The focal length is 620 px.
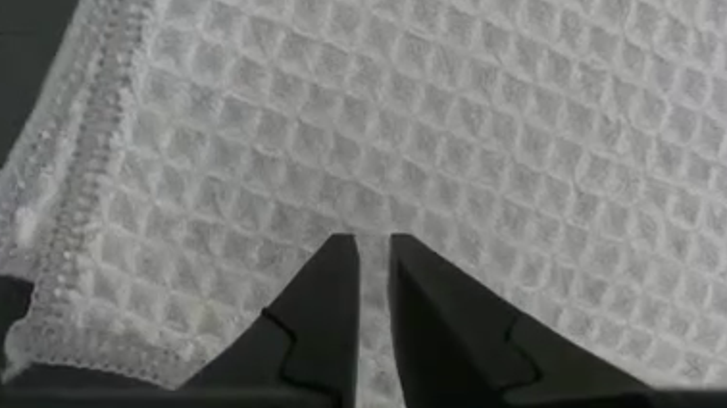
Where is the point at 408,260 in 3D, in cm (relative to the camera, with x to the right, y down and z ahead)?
(0.7, 0.8, 9.5)

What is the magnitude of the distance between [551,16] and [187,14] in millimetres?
71

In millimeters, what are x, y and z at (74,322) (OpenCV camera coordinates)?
(-55, 22, 115)

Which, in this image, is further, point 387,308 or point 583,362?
point 387,308

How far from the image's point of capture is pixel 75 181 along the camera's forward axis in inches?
4.38

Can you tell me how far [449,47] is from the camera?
0.400ft

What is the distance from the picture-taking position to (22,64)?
0.359 ft

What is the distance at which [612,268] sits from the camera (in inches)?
5.53

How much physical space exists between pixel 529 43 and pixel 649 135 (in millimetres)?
34

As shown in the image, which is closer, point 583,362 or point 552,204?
point 583,362

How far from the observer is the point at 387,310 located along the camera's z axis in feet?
0.424

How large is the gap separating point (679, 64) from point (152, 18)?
0.351 ft

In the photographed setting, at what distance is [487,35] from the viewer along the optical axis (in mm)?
123

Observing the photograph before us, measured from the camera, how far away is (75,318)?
0.115 meters

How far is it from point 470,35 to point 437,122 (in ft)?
0.059

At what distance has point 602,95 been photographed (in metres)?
0.131

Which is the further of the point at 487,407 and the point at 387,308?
the point at 387,308

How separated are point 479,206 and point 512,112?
2.0cm

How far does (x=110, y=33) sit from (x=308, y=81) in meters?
0.038

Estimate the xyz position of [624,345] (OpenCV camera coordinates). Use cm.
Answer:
(5.7, 3.1, 14.4)

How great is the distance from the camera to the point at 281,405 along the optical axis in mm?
36
